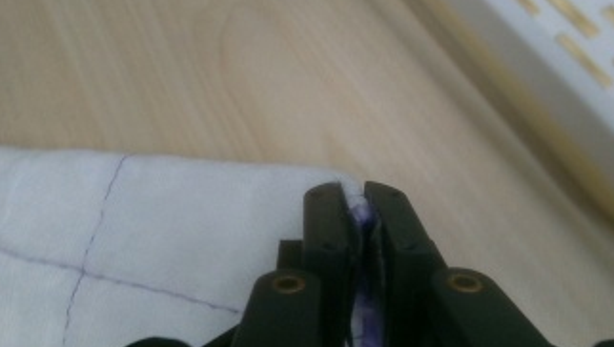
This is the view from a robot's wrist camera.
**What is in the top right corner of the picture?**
A white object with yellowish slots

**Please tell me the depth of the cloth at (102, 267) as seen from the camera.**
12.0 cm.

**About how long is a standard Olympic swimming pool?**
50 metres

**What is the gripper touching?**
The edge of a white cloth with purple lines

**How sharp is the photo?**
The photo is rather soft and slightly blurry overall.

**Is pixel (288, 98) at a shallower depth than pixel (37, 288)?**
No.

